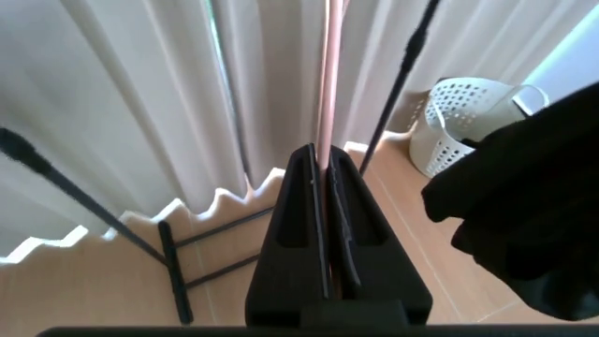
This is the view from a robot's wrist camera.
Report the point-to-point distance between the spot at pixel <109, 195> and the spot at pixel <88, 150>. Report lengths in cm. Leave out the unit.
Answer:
30.7
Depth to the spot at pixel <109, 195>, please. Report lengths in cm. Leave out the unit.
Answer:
107.4
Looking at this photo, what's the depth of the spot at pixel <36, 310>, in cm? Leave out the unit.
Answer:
107.9
